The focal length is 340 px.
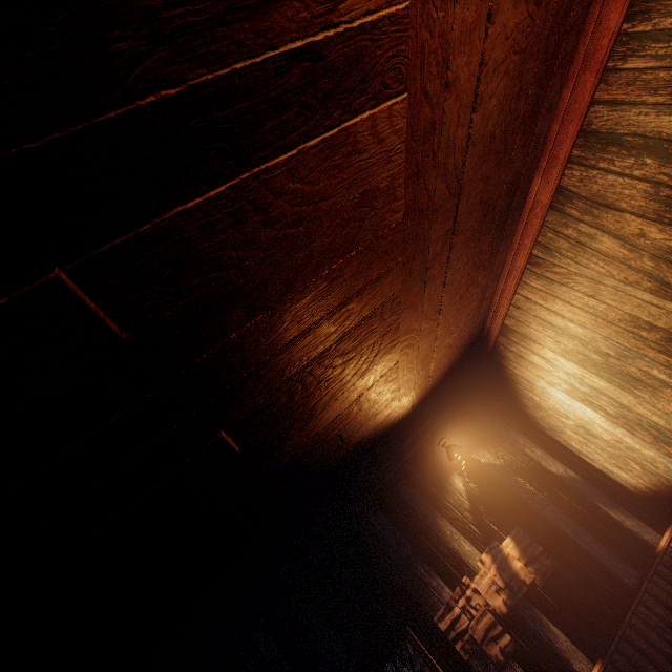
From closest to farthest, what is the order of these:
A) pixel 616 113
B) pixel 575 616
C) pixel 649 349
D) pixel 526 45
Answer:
1. pixel 526 45
2. pixel 616 113
3. pixel 649 349
4. pixel 575 616

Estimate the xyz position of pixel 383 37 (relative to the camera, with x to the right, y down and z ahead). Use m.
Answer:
(0.19, -1.19, 1.34)

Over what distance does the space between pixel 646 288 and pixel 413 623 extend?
4513 mm

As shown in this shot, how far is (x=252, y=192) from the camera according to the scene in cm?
132

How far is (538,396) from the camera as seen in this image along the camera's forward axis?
4.95m

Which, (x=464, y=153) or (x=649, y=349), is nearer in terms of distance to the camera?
(x=464, y=153)

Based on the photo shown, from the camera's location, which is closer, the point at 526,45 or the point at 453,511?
the point at 526,45

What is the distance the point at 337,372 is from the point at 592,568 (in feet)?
14.7

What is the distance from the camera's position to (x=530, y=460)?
509 centimetres

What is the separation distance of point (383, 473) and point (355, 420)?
227 cm

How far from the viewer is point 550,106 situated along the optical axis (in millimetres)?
2590

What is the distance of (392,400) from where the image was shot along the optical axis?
3.84 m

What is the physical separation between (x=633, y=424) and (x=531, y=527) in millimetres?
1873

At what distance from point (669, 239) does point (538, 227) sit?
986 mm

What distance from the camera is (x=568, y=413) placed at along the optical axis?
469cm

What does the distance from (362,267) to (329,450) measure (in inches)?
80.8

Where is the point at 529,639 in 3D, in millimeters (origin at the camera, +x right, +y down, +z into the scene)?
(2254, 3537, 3910)

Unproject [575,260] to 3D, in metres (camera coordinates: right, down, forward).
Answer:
(2.41, -0.75, 3.37)

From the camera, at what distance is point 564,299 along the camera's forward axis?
372 centimetres

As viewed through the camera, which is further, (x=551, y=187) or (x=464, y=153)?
(x=551, y=187)

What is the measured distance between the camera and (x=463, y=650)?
3.92 metres

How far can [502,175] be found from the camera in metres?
2.67

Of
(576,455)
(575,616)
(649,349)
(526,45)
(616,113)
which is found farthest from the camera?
(576,455)
